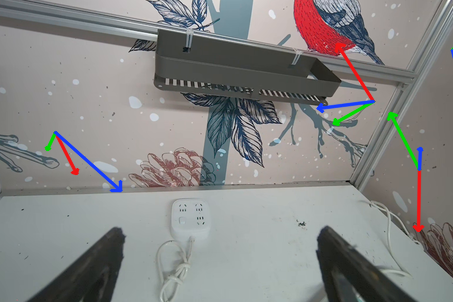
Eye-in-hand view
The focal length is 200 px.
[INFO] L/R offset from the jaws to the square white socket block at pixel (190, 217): Left by 2.6 in
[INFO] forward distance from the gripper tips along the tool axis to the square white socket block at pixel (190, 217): 11.0 in
